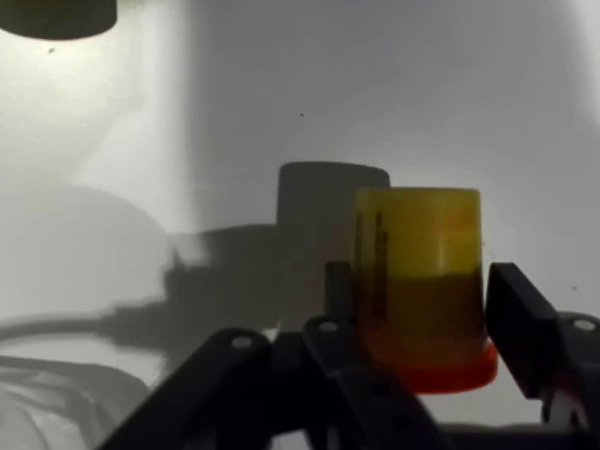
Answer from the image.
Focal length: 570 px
the spot at pixel (x=477, y=126) vs the yellow tub at pixel (x=418, y=240), which is further away
The spot at pixel (x=477, y=126).

distance the yellow tub at pixel (x=418, y=240) and the spot at pixel (x=155, y=395)
No need to be exact. Write numbers in words.
Nine centimetres.

Need depth of the spot at pixel (x=144, y=383) from the camera. No need to be exact. Write numbers in words.
Twenty centimetres.

Need depth of the spot at pixel (x=591, y=251) from the camera. No need to be exact. Write numbers in words.
Twenty-three centimetres.

what's the real distance the spot at pixel (x=477, y=126) to the spot at pixel (x=346, y=133)
No need to be exact. Write numbers in words.
Five centimetres.

How far is the spot at pixel (x=144, y=383) away from the spot at pixel (x=187, y=198)? No need to be exact. Write numbers in words.
Seven centimetres.

Work out how far the spot at pixel (x=187, y=198) is from the camera's viewpoint. No need to be exact. Write numbers in words.
Twenty centimetres.

Is the spot at pixel (x=173, y=35) less than 7.8 centimetres out from the lens?
No.

